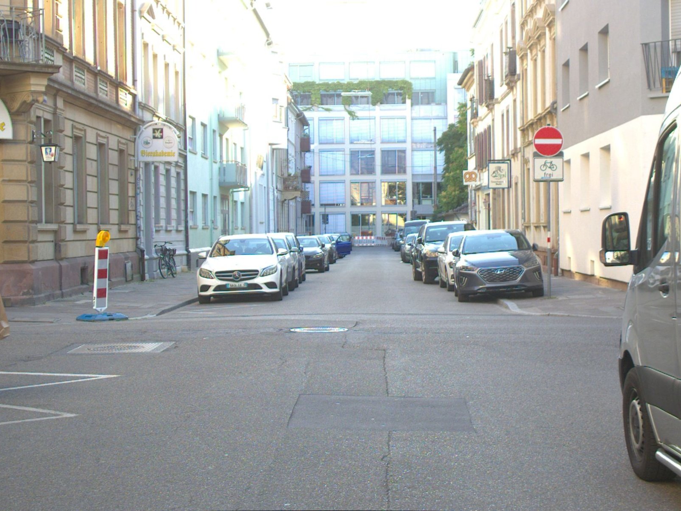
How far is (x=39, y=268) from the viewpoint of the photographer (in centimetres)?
2777

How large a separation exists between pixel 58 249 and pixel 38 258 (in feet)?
5.91

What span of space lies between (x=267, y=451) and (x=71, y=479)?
4.82 feet

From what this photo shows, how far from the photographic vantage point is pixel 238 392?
12814mm

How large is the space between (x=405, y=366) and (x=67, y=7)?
1741cm

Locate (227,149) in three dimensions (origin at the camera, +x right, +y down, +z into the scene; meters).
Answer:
(-4.82, -4.47, 61.80)

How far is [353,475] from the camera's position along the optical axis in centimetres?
882

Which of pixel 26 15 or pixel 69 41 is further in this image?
pixel 69 41

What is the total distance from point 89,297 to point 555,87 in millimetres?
19489

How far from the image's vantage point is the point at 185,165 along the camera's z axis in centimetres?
4880

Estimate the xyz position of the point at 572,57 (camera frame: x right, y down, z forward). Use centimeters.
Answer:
(635, -538, 4004)

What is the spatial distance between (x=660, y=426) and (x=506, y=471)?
106 centimetres

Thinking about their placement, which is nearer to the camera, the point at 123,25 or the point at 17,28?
the point at 17,28

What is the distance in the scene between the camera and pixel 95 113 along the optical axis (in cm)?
3360

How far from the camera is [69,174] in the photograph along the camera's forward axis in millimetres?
30518

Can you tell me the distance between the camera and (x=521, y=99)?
57.5 metres

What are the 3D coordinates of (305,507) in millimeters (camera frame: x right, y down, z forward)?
(-186, 1322, 7712)

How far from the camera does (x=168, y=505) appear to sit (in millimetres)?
7746

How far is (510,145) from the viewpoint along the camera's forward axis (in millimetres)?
61319

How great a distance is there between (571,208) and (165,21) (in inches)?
516

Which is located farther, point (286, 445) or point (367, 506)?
point (286, 445)

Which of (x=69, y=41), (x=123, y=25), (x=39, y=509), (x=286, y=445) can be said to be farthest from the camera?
(x=123, y=25)

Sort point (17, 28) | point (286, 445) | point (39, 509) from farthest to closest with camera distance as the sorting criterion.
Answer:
point (17, 28) > point (286, 445) > point (39, 509)
